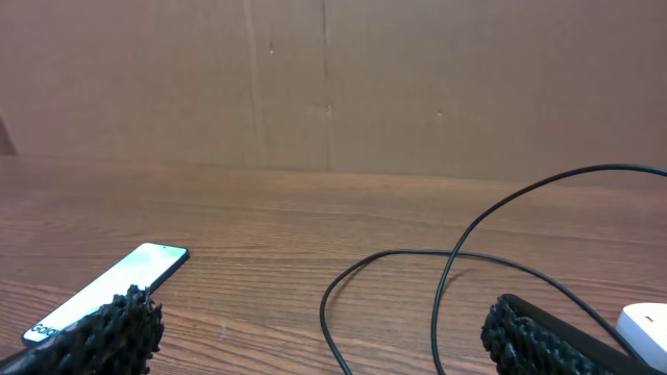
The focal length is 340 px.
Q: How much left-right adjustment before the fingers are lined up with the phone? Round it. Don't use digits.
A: Left: twenty-two centimetres.
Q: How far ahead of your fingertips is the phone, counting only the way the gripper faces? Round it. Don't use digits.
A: Twenty-five centimetres.
